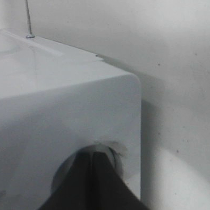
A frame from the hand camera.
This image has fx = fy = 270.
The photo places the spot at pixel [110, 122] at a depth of 0.117 meters.
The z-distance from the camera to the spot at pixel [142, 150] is 0.161 meters.
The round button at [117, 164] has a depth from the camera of 0.125 meters.
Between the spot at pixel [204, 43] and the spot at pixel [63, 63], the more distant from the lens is the spot at pixel [63, 63].
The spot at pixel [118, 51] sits 0.162 meters from the camera.
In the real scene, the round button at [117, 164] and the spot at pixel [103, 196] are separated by 0.043 meters, point to point.
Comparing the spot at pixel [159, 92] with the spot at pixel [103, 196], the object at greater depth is the spot at pixel [159, 92].
